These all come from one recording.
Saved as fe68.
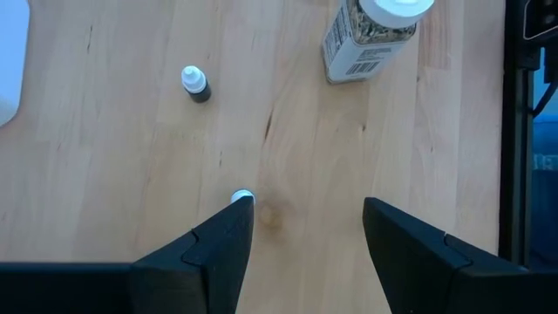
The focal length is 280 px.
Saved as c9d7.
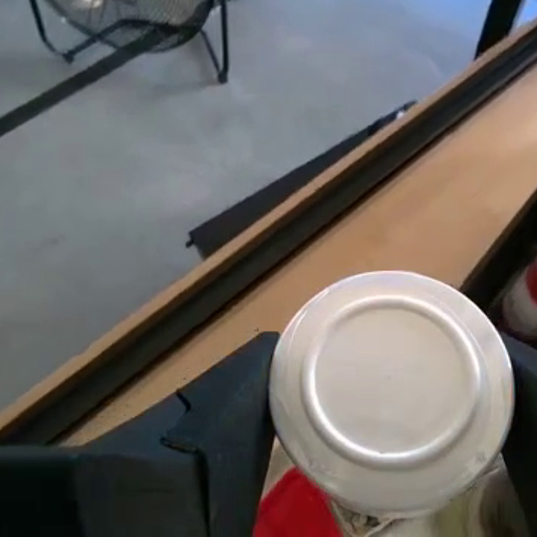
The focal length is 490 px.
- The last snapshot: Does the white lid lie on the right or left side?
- right
